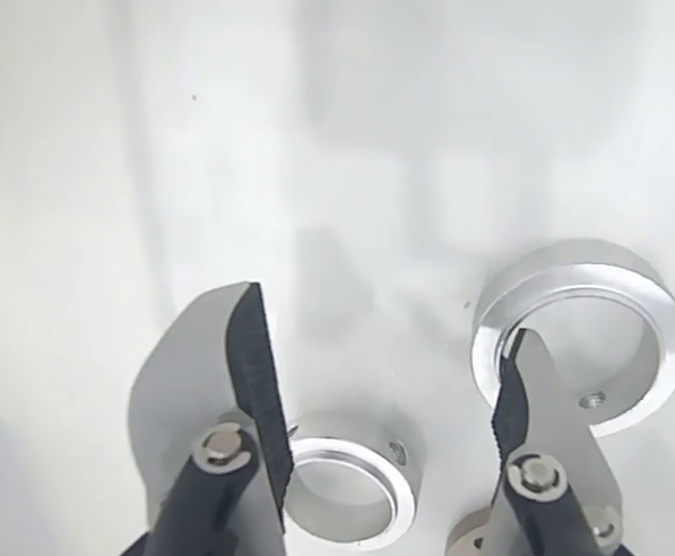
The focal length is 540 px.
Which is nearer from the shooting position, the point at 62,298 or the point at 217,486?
the point at 217,486

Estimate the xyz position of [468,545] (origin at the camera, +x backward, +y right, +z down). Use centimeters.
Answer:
(-16.7, 4.3, 8.8)

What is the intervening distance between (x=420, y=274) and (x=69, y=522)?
0.635 ft

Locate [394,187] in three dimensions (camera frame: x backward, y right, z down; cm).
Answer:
(-13.5, 1.4, -2.2)

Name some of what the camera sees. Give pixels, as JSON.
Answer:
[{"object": "small silver metal ring", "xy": [348, 494]}, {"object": "larger silver metal ring", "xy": [581, 333]}]

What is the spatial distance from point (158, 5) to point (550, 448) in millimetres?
129

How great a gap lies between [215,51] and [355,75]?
0.111ft

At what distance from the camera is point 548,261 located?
4.89 inches

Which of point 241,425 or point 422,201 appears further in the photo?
point 422,201

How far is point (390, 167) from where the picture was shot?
0.437ft

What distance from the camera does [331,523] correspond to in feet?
0.577

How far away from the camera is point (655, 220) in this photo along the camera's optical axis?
0.400ft

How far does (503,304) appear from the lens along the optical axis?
129mm

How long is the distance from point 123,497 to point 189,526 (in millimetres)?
158

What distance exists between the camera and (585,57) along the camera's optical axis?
0.114 m

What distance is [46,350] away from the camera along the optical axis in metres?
0.188

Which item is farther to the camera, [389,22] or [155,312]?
[155,312]

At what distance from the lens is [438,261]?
0.139 metres
